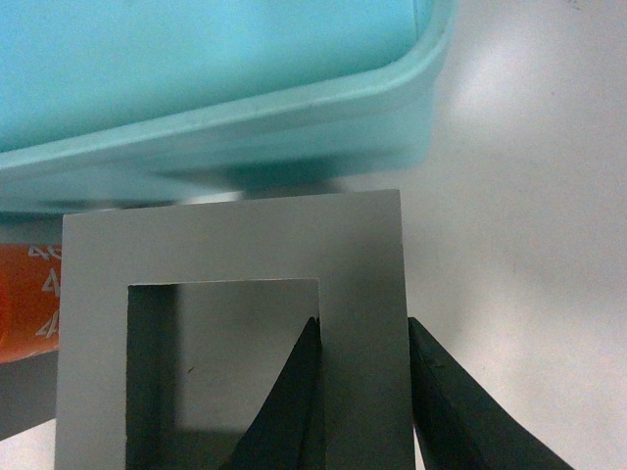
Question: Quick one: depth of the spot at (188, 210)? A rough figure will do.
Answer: 4 inches

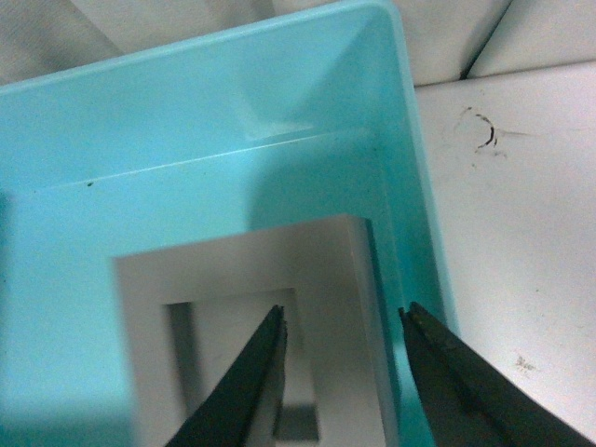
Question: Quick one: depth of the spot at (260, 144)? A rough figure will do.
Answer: 10 inches

